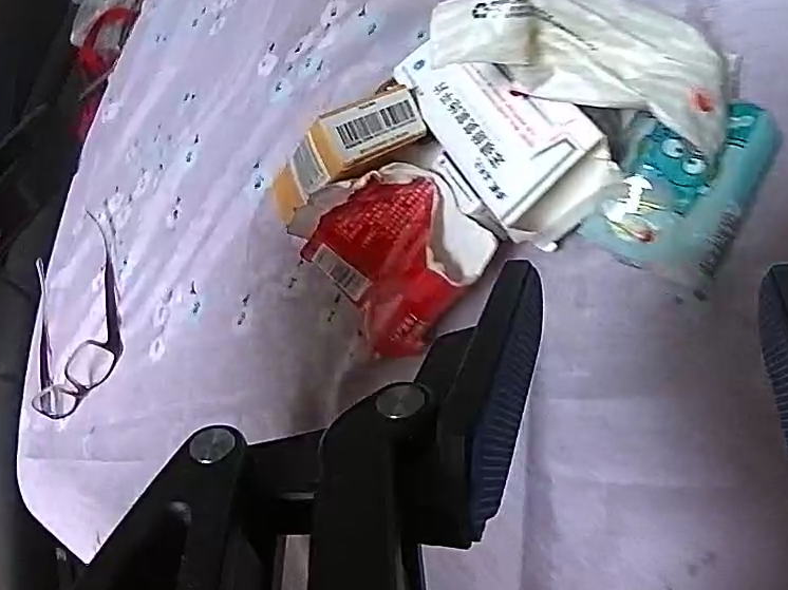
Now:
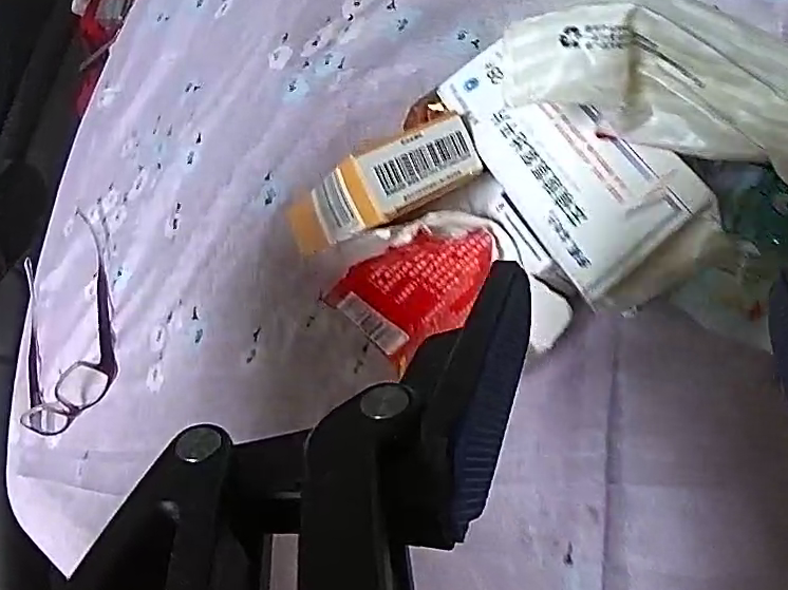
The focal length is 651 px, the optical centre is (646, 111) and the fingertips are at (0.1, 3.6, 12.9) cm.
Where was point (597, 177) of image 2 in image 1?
[513, 128]
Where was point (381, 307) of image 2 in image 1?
[348, 255]
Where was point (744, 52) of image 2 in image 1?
[626, 19]
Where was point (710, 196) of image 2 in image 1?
[600, 137]
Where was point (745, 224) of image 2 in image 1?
[640, 165]
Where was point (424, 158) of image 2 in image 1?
[377, 121]
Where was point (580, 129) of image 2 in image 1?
[499, 90]
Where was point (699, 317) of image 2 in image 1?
[601, 244]
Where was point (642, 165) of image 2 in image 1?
[547, 116]
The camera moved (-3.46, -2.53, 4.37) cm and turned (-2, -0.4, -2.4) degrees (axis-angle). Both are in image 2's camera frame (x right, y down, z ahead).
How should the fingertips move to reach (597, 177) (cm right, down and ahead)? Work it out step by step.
Same point in image 1: (513, 128)
Lens distortion: small
Without the rotation = (513, 128) rotated by (2, 0.4, 2.4) degrees = (518, 100)
Disparity in x = 518 − 597 = -79 px
Pixels from centre = 518 − 646 = -128 px
Depth = (focal length × move right − pixels from centre × move ahead) / disparity = (651 × (-3.46) − (-128) × 4.37) / (-79) = (-2252.46 − (-559.36)) / (-79) = -1693.1 / (-79) = 21.4 cm
Right of the camera = (x − centre x) × depth / focal length = (597 − 646) × 21.4 / 651 = -1.6 cm
Down from the camera = (y − centre y) × depth / focal length = (177 − 111) × 21.4 / 651 = 2.2 cm
Offset = (right, down, depth) − fingertips = (-1.6, 2.2, 21.4) − (0.1, 3.6, 12.9) = (-1.7, -1.4, 8.5) cm
Between the fingers? no
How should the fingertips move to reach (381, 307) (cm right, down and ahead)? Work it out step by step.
Same point in image 1: (348, 255)
Lens distortion: significant, but it mostly cancels in the depth
Without the rotation = (348, 255) rotated by (2, 0.4, 2.4) degrees = (350, 219)
Disparity in y = 219 − 307 = -88 px
Pixels from centre = 219 − 111 = 108 px
Depth = (focal length × move down − pixels from centre × move ahead) / disparity = (651 × (-2.53) − 108 × 4.37) / (-88) = (-1647.03 − 471.96) / (-88) = -2118.99 / (-88) = 24.1 cm
Right of the camera ≈ -10.8 cm
Down from the camera ≈ 8.0 cm
Offset = (right, down, depth) − fingertips = (-10.8, 8.0, 24.1) − (0.1, 3.6, 12.9) = (-10.9, 4.4, 11.2) cm
Between the fingers? no
